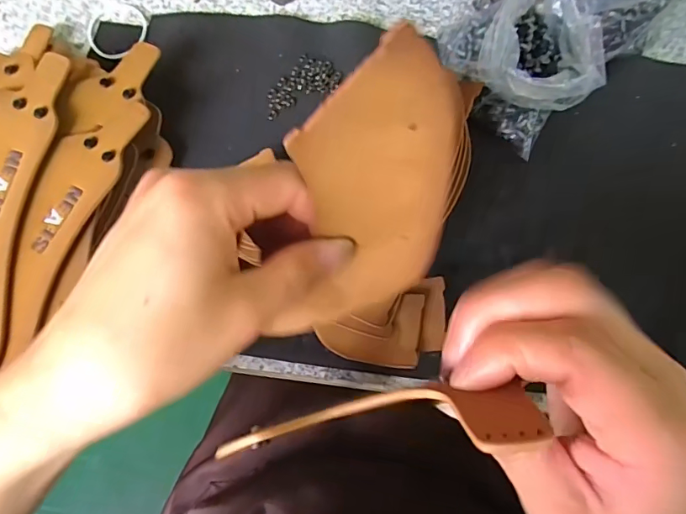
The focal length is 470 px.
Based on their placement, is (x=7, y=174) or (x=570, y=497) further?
(x=7, y=174)

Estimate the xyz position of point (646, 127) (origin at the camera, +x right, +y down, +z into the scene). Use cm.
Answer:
(19.5, -8.3, 30.2)

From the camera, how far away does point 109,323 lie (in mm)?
139

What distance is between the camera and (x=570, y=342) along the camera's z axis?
0.396ft

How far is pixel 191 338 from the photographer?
0.463ft

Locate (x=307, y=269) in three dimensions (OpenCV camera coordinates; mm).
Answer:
(-13, 4, 171)

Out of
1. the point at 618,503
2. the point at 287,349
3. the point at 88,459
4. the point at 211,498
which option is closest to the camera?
the point at 618,503

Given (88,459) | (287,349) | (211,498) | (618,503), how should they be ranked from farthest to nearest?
(88,459)
(211,498)
(287,349)
(618,503)

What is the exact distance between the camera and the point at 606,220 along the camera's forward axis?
290 mm

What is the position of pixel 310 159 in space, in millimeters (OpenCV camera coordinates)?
(-10, -32, 152)

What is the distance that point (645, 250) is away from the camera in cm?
28.1

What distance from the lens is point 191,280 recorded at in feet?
0.455

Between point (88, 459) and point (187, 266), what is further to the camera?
point (88, 459)

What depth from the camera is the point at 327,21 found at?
341 millimetres

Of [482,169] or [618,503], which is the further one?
[482,169]

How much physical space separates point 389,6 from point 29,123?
251mm

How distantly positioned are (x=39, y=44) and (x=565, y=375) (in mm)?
378

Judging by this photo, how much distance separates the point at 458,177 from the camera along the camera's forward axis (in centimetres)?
26.2

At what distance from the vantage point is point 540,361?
0.403ft

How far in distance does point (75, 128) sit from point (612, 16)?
32.9cm

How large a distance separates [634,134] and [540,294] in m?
0.230

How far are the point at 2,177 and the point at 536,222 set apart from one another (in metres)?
0.323

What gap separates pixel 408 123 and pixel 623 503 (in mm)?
125
